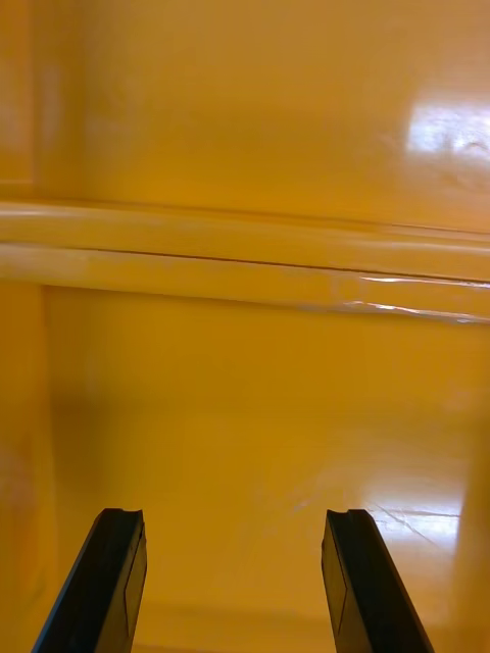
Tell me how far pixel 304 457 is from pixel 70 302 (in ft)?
0.545

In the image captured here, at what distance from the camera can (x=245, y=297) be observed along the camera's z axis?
161 millimetres

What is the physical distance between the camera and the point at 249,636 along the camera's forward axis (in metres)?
0.281

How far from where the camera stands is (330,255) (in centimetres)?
15.6

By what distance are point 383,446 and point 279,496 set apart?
7.2 centimetres

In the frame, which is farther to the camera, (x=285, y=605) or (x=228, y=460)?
(x=285, y=605)

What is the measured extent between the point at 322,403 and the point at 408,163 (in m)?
0.139

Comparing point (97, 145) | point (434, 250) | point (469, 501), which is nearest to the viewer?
point (434, 250)

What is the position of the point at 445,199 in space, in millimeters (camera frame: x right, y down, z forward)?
(110, -66, 210)

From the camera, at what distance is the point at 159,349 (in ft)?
0.762

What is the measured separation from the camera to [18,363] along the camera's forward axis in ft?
0.691

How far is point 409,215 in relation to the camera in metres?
0.212

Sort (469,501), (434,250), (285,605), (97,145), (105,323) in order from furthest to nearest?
(285,605), (469,501), (105,323), (97,145), (434,250)

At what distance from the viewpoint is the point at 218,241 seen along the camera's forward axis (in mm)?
156

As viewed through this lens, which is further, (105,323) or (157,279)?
(105,323)

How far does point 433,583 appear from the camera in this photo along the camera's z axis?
267mm

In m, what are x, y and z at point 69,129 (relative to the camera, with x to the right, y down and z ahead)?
(-0.085, -0.101, 0.205)

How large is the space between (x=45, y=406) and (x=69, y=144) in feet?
0.489

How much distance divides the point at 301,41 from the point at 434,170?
9.2 centimetres

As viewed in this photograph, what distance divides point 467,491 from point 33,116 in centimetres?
32.9

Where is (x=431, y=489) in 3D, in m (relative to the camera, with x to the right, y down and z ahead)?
(0.122, 0.102, 0.250)

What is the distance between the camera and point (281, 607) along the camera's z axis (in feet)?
0.900

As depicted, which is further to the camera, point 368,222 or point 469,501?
point 469,501
